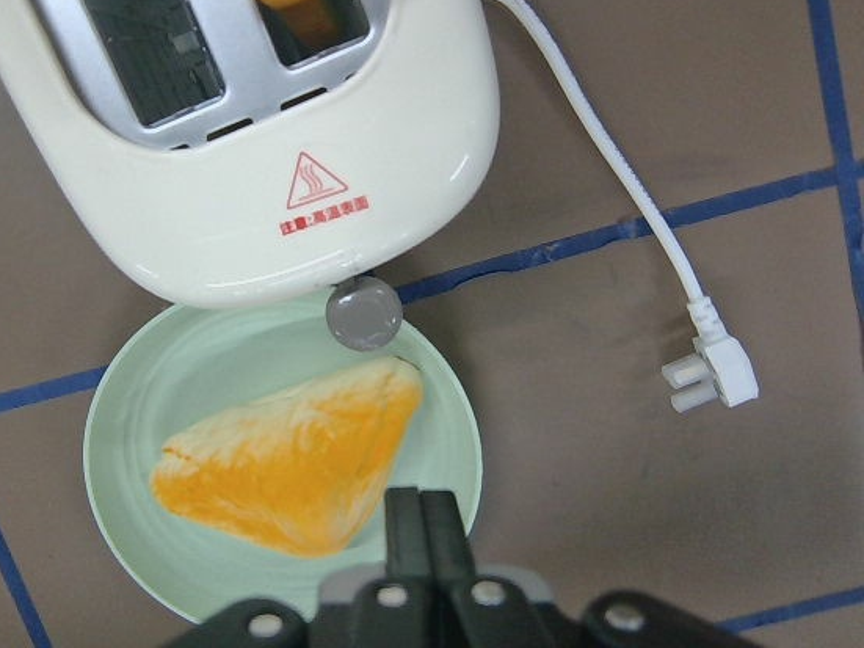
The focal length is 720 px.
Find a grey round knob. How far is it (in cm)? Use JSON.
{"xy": [364, 311], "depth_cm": 22.8}
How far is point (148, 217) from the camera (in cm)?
20.0
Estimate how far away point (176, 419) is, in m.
0.374
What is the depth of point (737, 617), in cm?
40.3
